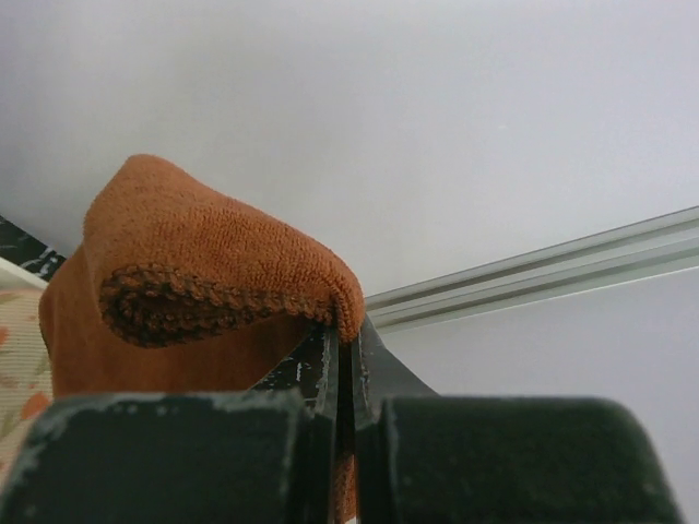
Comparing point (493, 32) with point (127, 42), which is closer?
point (493, 32)

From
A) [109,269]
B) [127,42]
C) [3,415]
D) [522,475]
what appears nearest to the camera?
[522,475]

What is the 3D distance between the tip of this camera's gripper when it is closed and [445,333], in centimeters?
27.0

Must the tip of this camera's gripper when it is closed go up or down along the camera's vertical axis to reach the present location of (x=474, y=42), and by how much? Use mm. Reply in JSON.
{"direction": "up", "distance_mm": 153}

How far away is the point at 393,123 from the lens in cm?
29.8

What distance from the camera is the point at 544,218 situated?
1.136 feet

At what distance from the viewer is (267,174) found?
0.348 metres

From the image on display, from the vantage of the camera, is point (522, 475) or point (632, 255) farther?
point (632, 255)

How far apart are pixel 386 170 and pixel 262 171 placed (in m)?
0.100

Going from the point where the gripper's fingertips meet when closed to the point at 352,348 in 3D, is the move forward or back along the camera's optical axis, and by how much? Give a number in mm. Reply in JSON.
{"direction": "back", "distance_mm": 42}

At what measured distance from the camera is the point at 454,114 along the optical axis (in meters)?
0.288

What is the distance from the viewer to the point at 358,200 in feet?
1.161

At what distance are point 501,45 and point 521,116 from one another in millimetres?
50

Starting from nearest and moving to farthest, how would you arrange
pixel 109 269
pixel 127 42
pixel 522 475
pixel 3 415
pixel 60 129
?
pixel 522 475, pixel 109 269, pixel 127 42, pixel 3 415, pixel 60 129

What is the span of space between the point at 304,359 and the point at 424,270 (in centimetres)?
31.9

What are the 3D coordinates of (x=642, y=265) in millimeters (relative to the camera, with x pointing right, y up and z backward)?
(222, 1, -325)

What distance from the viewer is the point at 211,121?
31.7 cm

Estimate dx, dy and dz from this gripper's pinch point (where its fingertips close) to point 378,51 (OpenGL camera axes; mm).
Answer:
(17, 152, -113)

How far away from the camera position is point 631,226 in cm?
32.8

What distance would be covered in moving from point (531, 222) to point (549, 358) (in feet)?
0.367

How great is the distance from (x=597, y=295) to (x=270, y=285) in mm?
318

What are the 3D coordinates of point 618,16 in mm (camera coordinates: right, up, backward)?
(146, 138, -233)

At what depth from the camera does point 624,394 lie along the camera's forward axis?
12.60 inches

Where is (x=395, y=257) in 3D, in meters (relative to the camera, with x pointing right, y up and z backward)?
(0.039, 0.009, -0.399)

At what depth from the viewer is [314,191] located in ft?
1.161

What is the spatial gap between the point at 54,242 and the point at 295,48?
1.229ft

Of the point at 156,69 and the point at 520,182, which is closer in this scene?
the point at 156,69
